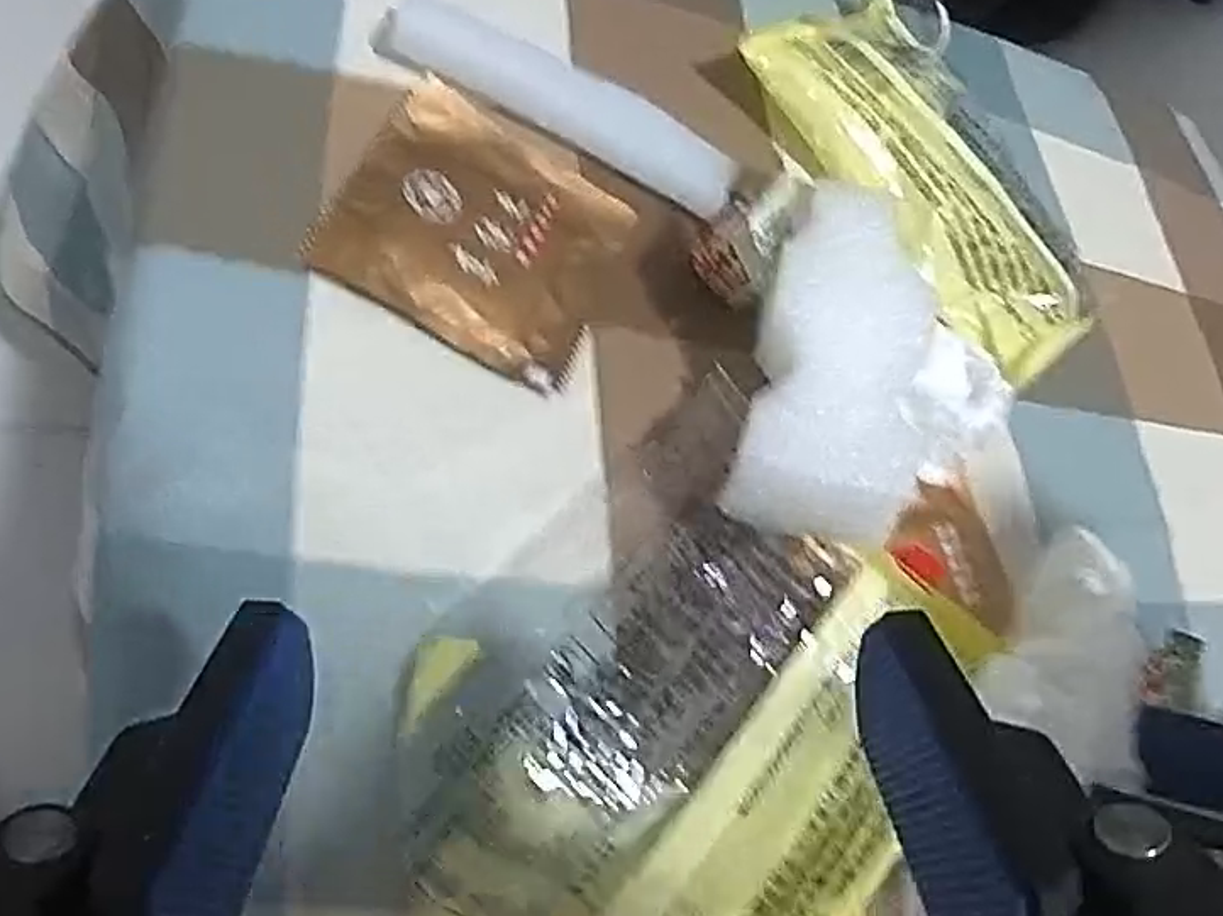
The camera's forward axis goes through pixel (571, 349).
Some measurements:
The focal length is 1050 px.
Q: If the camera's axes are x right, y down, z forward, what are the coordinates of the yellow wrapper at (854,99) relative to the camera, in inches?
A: (3.1, -3.0, 10.9)
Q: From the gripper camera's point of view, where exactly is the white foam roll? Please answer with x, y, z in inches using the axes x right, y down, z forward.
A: (0.1, -2.5, 9.8)
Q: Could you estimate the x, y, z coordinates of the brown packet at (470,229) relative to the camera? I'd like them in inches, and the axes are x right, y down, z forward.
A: (-0.9, -1.2, 8.8)
